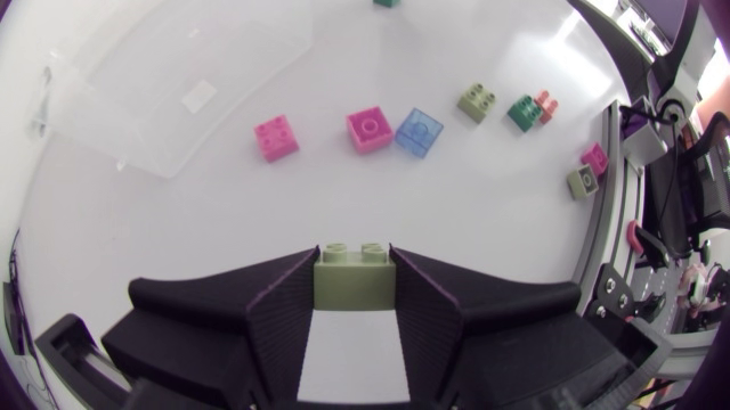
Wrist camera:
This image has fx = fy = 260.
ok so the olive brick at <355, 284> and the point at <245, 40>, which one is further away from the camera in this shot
the point at <245, 40>

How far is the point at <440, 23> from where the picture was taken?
about 0.295 metres

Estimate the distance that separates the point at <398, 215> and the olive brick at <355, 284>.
about 0.122 metres

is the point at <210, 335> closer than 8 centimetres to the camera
yep

